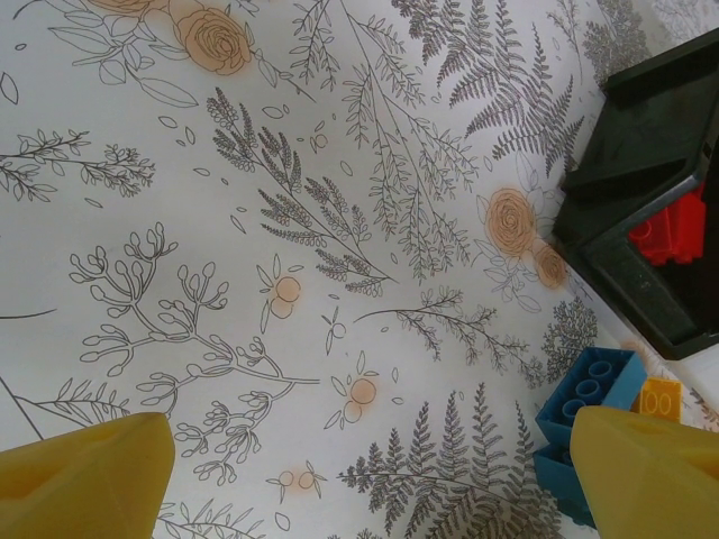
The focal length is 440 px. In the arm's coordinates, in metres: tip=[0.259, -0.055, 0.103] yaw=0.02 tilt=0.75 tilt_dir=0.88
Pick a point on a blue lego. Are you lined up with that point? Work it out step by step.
Blue lego: at (604, 376)
Spot straight below the gripper: (249, 377)
Offset right in the image ~ 0.199 m
Offset up in the image ~ -0.016 m
Image right, in the arm's axes = (cos(yaw), sin(yaw)) = (cos(0.02), sin(0.02)) = (1.000, 0.020)
Image up, in the arm's axes = (-sin(yaw), cos(yaw)) = (-0.020, 1.000)
Move = offset right * image right + offset up * image up = 0.199 * (1.000, 0.020) + (-0.016) * (-0.020, 1.000) = (0.199, -0.012) m
Goal = tip + move = (0.259, -0.055) + (0.199, -0.012) = (0.458, -0.067) m
Length of the move = sqrt(0.199**2 + (-0.012)**2) = 0.199 m
Lined up (within 0.02 m)? 0.199 >= 0.02, so no
